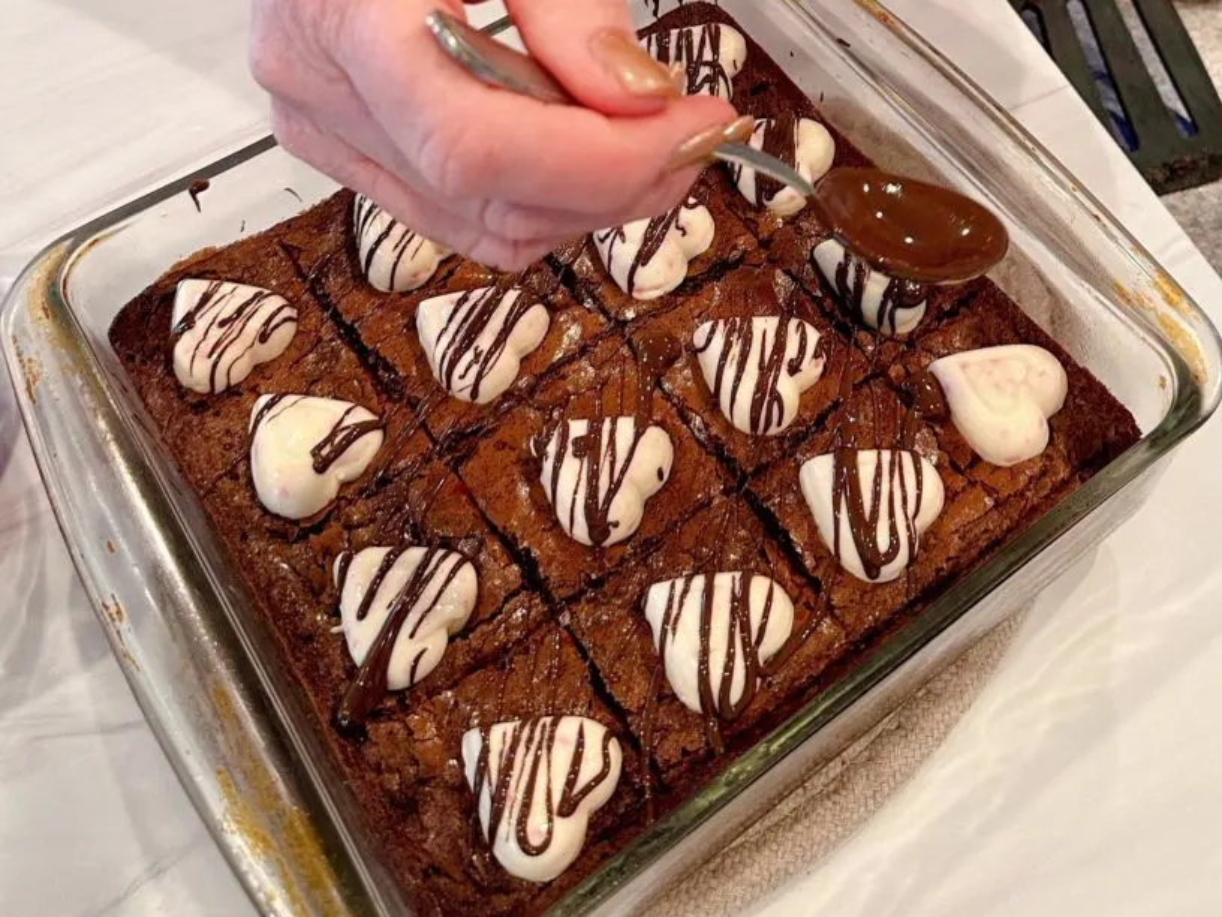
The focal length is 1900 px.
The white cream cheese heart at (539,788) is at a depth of 409 mm.
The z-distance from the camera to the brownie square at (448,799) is 418 mm.
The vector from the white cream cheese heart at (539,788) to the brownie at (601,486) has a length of 69 mm.
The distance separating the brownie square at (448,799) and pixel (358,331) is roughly 119 mm.
